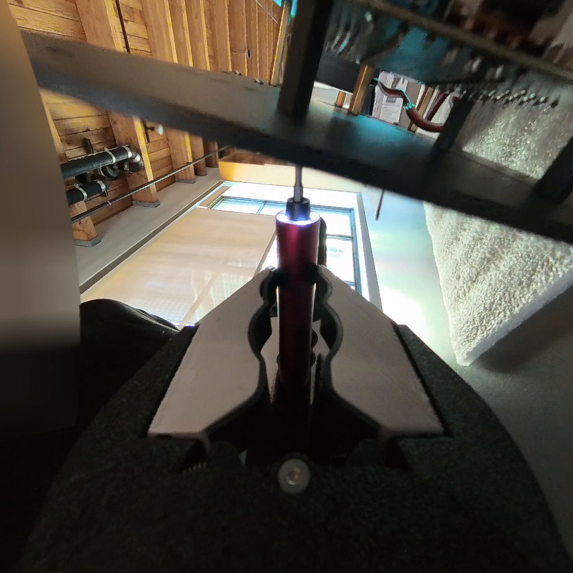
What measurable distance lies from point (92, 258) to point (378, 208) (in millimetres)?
3106

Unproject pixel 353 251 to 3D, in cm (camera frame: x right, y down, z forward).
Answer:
(93.6, -48.3, 390.2)

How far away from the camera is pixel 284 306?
0.471ft

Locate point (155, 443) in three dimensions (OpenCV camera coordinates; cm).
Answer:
(-2.8, 3.4, 6.1)

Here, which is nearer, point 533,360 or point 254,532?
point 254,532

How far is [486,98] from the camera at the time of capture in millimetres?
76

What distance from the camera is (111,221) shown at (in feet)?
11.488

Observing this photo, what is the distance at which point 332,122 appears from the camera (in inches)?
2.58

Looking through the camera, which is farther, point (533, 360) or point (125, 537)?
point (533, 360)

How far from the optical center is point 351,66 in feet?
3.993

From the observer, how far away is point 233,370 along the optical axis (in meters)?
0.077

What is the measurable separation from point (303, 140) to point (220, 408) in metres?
0.060

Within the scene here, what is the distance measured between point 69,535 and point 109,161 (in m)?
3.598

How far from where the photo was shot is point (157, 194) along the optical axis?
4.390m

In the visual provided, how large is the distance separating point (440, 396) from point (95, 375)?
12.43 inches

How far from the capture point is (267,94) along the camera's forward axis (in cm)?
7.8

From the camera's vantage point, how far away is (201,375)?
76 mm

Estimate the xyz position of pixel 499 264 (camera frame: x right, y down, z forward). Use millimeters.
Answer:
(99, -10, 127)

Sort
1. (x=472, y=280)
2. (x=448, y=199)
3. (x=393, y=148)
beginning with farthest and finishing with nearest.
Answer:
(x=472, y=280)
(x=393, y=148)
(x=448, y=199)

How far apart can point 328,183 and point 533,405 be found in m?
5.212

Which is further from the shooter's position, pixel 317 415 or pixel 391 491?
pixel 317 415

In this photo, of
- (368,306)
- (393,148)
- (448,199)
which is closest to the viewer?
(448,199)
